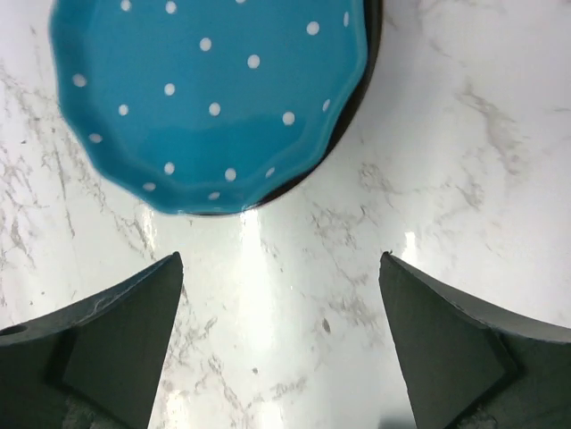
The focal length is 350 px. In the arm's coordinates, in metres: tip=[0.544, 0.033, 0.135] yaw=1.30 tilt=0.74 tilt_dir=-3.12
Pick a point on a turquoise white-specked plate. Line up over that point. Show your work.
Turquoise white-specked plate: pixel (199, 103)
Where the gripper would land: (320, 218)
Offset right in the image ≈ -0.065 m
Offset up in the image ≈ 0.078 m
Image right, in the arm's axes = (cos(yaw), sin(yaw)) = (cos(1.30), sin(1.30)) = (0.267, 0.964)
Image up, in the arm's axes = (-sin(yaw), cos(yaw)) = (-0.964, 0.267)
Move = offset right × image right + offset up × image up = -0.065 × (0.267, 0.964) + 0.078 × (-0.964, 0.267) = (-0.093, -0.042) m
Goal = tip + move = (0.544, 0.033) + (-0.093, -0.042) = (0.451, -0.009) m
Length of the move = √((-0.093)² + (-0.042)²) = 0.102 m
Lined up before the move (within 0.02 m)? 0.102 ≥ 0.02, so no
